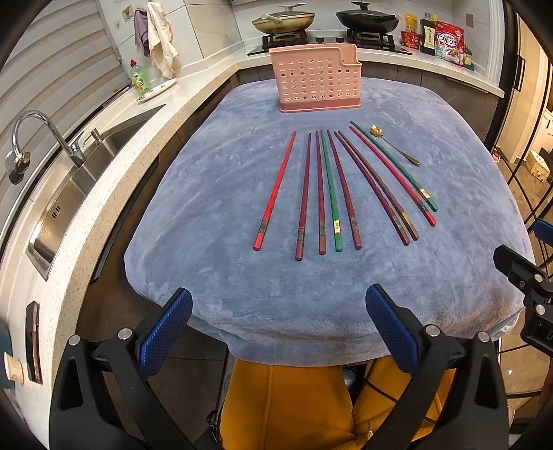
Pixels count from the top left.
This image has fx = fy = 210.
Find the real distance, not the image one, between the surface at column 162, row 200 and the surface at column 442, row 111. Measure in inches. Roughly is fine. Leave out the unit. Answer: 27
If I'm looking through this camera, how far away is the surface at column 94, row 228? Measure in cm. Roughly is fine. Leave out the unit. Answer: 25
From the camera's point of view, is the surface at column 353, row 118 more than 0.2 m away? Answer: yes
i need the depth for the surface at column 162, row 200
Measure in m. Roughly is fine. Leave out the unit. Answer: 0.32
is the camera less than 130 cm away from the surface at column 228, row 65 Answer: yes
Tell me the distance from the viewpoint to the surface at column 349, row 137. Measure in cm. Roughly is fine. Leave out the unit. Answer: 34
